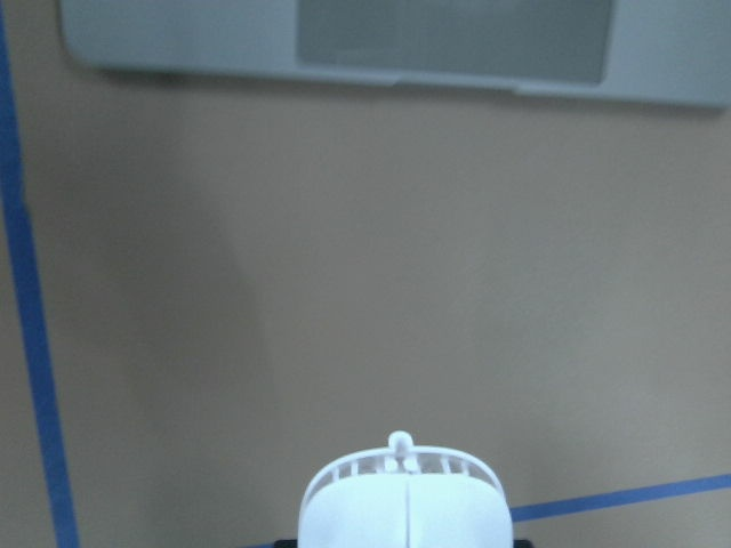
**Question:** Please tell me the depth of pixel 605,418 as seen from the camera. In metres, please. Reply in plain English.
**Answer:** Pixel 605,418 appears at a camera distance of 0.299 metres.

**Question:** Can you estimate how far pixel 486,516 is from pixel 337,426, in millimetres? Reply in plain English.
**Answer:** Straight-line distance, pixel 337,426 to pixel 486,516: 136 millimetres.

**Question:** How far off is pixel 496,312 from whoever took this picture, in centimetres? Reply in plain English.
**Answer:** Pixel 496,312 appears at a camera distance of 26.7 centimetres.

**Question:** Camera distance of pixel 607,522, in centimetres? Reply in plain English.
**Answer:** The distance from the camera to pixel 607,522 is 32.0 centimetres.

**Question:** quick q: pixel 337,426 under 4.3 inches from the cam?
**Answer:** No.

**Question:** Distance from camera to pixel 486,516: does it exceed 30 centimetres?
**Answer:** No.

